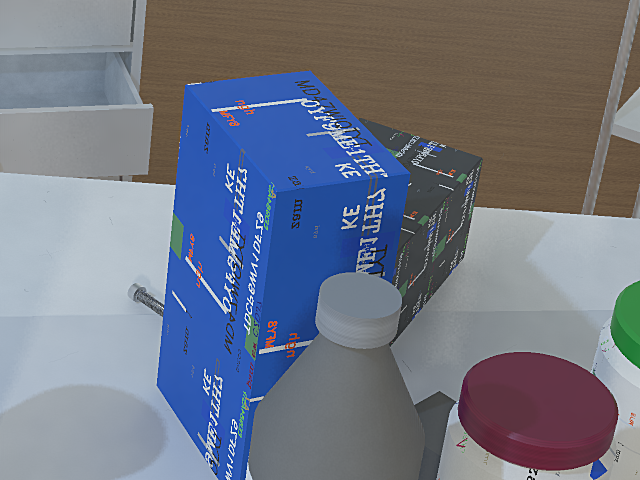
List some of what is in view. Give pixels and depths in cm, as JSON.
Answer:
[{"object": "box", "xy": [264, 244], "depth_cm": 79.9}, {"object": "bolt", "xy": [145, 298], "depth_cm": 99.6}]

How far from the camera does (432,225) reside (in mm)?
995

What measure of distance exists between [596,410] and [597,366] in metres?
0.118

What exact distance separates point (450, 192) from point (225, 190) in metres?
0.214

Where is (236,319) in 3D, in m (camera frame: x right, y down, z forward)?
(-0.037, 0.036, 0.837)

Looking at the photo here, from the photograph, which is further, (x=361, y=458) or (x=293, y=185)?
(x=293, y=185)

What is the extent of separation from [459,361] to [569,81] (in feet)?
7.984

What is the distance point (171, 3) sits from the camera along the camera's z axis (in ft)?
11.310

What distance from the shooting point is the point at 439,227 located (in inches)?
39.76

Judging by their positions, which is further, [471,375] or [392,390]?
[471,375]

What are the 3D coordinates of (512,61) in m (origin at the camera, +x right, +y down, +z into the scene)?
(0.352, -0.327, 3.415)

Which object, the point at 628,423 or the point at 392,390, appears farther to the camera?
the point at 628,423

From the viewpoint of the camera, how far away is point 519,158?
3.097m

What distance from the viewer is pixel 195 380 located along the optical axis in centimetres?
89.2

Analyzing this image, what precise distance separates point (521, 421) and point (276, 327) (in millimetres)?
130

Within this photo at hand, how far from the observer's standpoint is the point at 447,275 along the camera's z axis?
1.061 m

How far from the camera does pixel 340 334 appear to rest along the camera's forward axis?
664 millimetres

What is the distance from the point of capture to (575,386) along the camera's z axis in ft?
2.524
